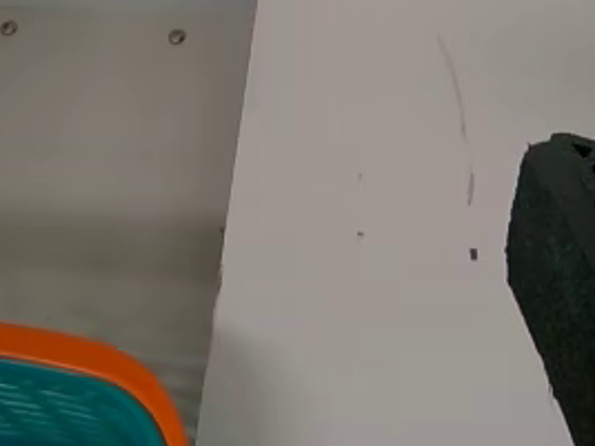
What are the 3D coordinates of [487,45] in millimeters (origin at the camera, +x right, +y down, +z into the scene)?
(111, -105, 504)

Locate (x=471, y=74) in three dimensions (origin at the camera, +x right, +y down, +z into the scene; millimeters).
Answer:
(100, -87, 499)

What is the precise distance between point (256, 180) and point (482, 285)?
0.132m

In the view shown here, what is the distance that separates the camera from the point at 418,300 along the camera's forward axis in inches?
18.04

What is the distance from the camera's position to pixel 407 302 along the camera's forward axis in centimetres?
45.8

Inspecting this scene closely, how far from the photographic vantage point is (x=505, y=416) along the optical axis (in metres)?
0.438

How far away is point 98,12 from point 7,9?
0.084 metres

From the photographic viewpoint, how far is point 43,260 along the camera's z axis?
0.642m

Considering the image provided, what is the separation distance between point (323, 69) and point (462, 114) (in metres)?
0.085

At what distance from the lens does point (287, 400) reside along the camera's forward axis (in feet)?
1.459

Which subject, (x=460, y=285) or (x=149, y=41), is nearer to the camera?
(x=460, y=285)

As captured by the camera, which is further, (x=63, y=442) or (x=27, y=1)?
(x=27, y=1)

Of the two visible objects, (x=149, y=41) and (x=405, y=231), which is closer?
(x=405, y=231)

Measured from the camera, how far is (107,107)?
68.1 centimetres

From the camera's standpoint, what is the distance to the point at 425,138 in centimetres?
48.7

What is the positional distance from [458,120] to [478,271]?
0.087 m

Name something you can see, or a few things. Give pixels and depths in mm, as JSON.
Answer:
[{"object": "table", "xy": [382, 413], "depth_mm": 441}]

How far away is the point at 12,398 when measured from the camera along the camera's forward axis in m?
0.455
